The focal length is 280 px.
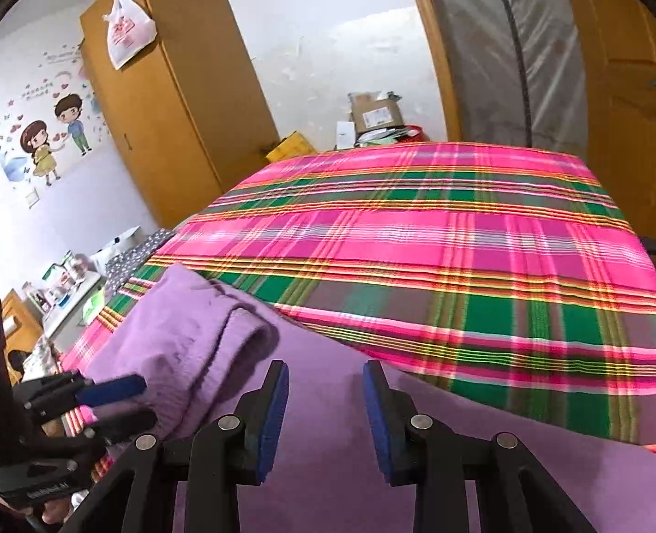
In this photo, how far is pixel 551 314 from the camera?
16.0cm

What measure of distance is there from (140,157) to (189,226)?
3.413 ft

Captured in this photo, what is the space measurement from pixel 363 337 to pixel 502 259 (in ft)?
0.472

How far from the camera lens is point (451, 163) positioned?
427 mm

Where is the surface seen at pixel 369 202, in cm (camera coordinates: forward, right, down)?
(37.2, 5.5, -8.6)

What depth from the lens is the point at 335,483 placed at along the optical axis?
0.116 m

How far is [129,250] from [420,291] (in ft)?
2.715

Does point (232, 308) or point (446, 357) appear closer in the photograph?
point (446, 357)

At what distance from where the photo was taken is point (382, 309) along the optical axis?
0.712 ft

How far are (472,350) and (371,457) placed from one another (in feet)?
0.312

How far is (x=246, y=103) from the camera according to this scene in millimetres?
1316

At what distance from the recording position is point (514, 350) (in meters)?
0.152

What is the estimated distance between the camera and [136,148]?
1.118m

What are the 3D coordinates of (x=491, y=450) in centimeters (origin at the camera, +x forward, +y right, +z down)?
(5.7, 4.7, 5.0)

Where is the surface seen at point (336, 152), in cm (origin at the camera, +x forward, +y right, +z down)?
(64.3, 1.9, -27.4)

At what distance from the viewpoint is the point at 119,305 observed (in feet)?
1.235

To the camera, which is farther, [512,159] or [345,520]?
[512,159]

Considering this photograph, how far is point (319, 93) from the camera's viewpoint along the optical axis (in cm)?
130.5

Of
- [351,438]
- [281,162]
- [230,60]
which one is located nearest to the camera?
[351,438]

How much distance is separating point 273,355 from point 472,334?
14.1cm

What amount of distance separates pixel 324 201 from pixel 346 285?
197 mm

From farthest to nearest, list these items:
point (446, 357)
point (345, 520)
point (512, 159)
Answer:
point (512, 159) → point (446, 357) → point (345, 520)
